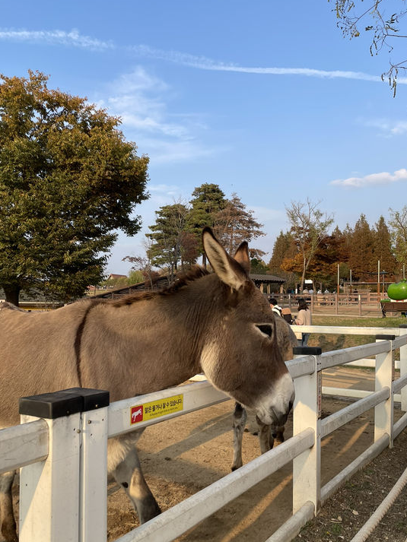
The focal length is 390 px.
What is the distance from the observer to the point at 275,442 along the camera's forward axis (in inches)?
221

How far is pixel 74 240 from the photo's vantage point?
19.1 m

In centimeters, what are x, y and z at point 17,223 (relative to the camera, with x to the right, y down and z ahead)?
(-854, -215, 1768)

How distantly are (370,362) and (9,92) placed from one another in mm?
20540

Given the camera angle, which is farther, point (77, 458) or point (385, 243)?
point (385, 243)

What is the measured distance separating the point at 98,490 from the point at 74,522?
12 centimetres

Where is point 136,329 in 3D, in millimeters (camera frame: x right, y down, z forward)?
(-428, 375, 2443)

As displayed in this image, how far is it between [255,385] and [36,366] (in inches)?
55.5

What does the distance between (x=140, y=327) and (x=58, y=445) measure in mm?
1363

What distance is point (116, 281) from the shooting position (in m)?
49.4

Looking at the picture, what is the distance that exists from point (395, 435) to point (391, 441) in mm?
331

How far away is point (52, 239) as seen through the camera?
709 inches

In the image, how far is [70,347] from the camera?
2.36 meters

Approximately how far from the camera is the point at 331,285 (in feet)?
193

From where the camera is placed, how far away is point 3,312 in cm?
350

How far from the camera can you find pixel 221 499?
6.23ft

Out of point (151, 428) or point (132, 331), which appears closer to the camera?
point (132, 331)

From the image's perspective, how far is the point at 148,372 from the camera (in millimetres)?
2328

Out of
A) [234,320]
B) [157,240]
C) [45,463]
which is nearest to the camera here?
[45,463]

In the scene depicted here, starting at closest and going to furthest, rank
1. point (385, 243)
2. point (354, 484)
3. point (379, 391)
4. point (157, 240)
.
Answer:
point (354, 484), point (379, 391), point (157, 240), point (385, 243)

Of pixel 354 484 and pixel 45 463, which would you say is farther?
pixel 354 484

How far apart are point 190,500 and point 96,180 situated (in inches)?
762

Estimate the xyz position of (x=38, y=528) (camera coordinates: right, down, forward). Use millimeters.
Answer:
(-482, 752, 1081)
